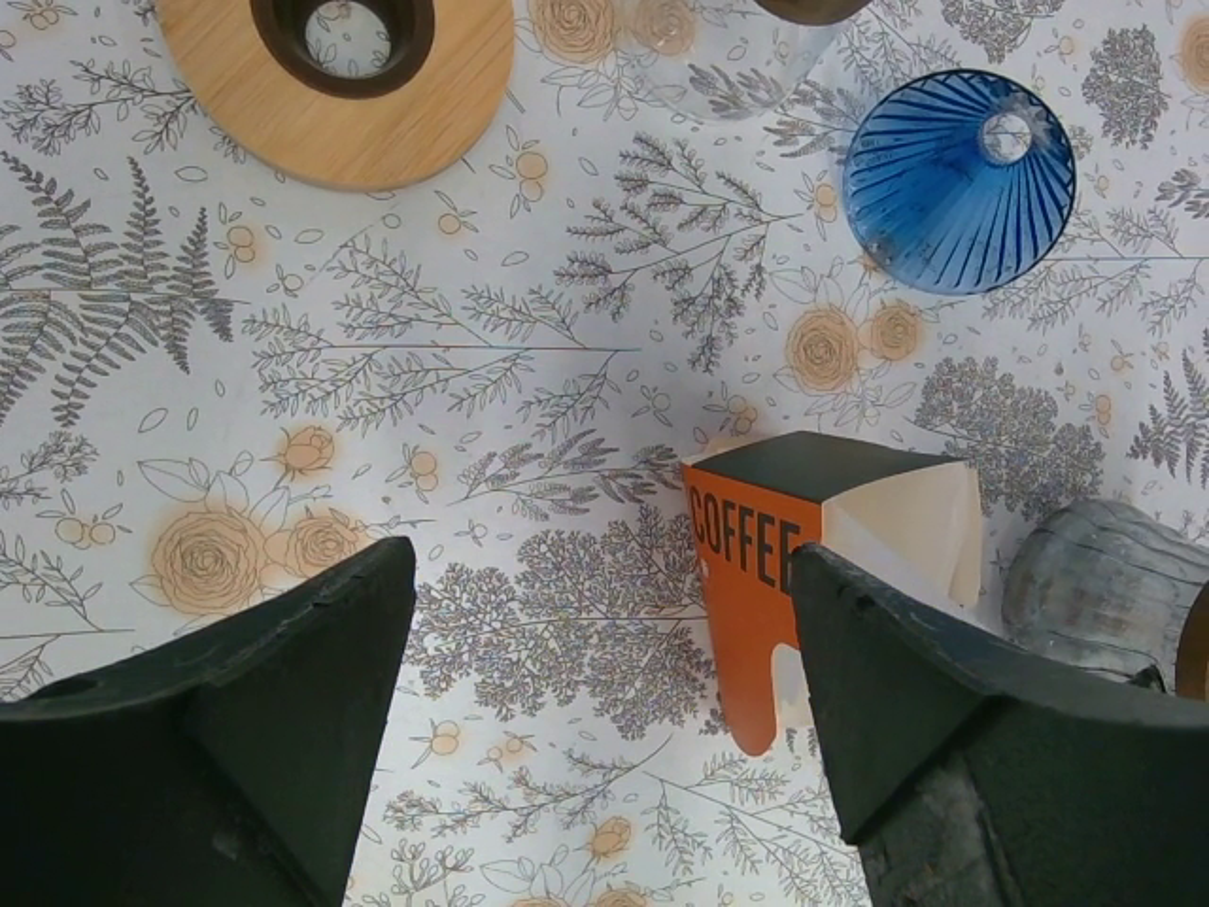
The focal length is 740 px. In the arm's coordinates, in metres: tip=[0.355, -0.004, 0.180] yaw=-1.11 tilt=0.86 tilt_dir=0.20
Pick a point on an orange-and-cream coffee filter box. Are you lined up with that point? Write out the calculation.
Orange-and-cream coffee filter box: pixel (900, 511)
Where the gripper would land if lowered vertically: (487, 486)
Gap right in the picture ≈ 0.108 m
Gap up in the picture ≈ 0.001 m
Picture right, in the arm's axes = (cos(yaw), sin(yaw)) = (cos(-1.11), sin(-1.11)) = (0.445, -0.896)
Picture up, in the arm's axes = (-sin(yaw), cos(yaw)) = (0.896, 0.445)
Move = gap right × picture right + gap up × picture up = 0.108 × (0.445, -0.896) + 0.001 × (0.896, 0.445) = (0.049, -0.096) m
Goal = tip + move = (0.355, -0.004) + (0.049, -0.096) = (0.404, -0.100) m
Length of the move = √(0.049² + (-0.096)²) = 0.108 m
Lined up (within 0.02 m)? 0.108 ≥ 0.02, so no
